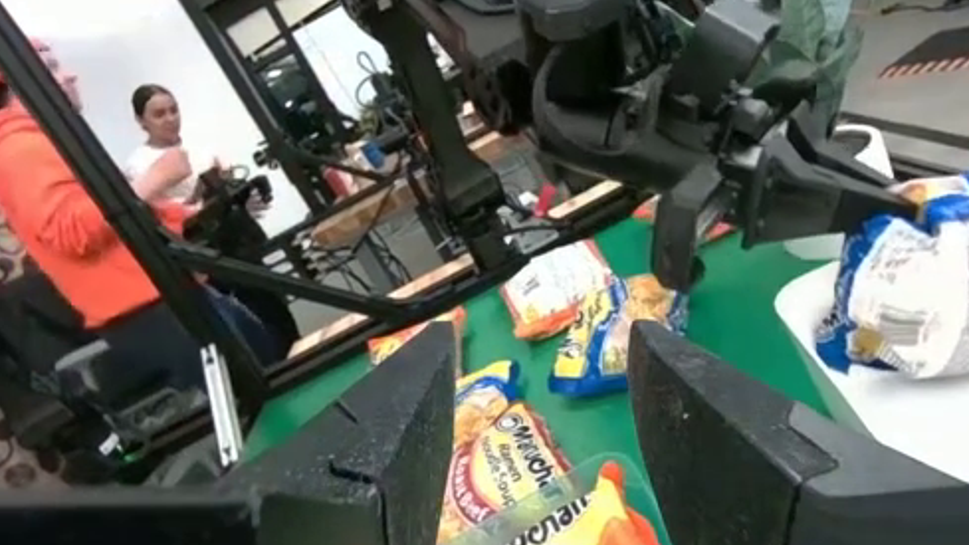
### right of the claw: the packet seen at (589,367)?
yes

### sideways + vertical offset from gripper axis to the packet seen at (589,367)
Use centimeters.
right by 6.2; down by 20.7

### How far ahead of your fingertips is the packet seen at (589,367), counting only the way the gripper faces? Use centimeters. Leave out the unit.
33.2

